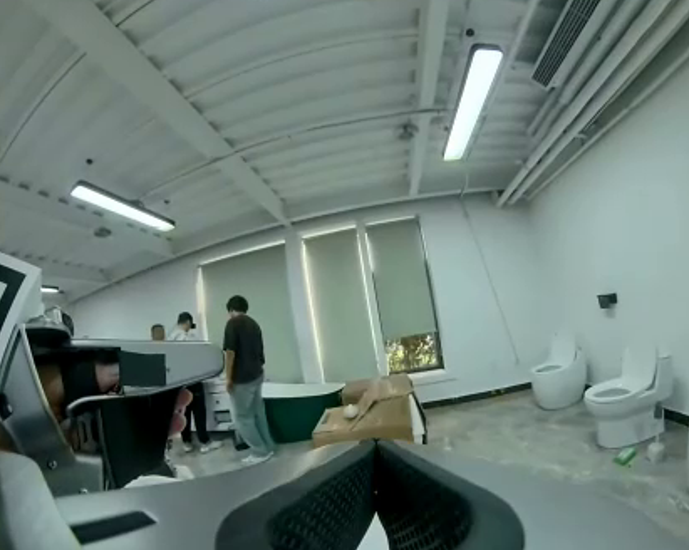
How far off is pixel <579, 243> from whoever took this picture (cm)? Just the number. -> 198
What depth would a depth sensor at the camera report for pixel <326, 170> (cm)? Just the number. -> 271
Which object lies further away from the lens, pixel <570, 280> or pixel <270, 270>? -> pixel <270, 270>
